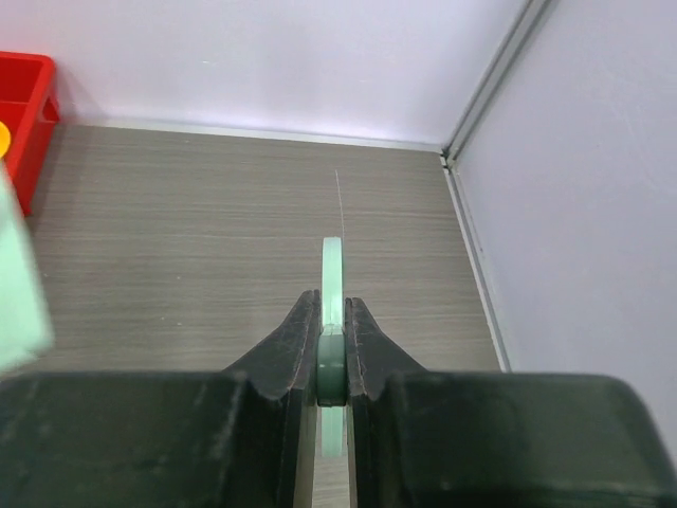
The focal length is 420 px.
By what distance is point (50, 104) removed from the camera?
58.3 cm

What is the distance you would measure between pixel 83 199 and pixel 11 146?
101mm

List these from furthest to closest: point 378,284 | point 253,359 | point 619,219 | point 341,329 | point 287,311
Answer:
1. point 378,284
2. point 287,311
3. point 619,219
4. point 341,329
5. point 253,359

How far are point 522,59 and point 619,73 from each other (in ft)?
0.608

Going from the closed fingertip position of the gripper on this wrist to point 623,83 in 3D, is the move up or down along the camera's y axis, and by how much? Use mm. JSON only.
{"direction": "up", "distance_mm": 199}

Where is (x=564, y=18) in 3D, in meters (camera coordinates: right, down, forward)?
(0.284, -0.298, 0.519)

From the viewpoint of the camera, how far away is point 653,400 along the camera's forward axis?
390 millimetres

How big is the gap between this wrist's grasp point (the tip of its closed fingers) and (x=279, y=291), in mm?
408

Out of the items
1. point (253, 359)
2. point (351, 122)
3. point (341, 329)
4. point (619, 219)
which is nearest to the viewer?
point (253, 359)

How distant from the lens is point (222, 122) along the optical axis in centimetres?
69.8

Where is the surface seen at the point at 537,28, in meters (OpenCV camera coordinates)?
(0.272, -0.310, 0.563)

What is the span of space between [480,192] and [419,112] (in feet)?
0.574

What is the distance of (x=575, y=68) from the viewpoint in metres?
0.497

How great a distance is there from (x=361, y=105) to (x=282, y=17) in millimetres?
192

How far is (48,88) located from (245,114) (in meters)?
0.277

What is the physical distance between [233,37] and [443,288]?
0.467 m

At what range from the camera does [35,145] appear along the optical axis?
542 mm

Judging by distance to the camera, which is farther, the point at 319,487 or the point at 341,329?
the point at 319,487

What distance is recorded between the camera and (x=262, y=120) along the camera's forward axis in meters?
0.706

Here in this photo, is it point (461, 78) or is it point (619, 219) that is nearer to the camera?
point (619, 219)

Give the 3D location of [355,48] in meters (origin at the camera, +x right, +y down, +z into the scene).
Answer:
(0.023, -0.304, 0.611)

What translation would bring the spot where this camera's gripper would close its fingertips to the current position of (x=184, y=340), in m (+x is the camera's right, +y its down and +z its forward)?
(-0.182, 0.085, 0.342)

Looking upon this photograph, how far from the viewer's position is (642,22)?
0.416 meters

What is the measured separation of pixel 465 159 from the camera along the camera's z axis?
29.34 inches

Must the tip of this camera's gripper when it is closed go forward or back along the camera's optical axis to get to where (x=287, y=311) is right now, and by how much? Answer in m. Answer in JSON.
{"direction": "forward", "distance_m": 0.386}

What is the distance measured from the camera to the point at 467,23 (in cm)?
59.1
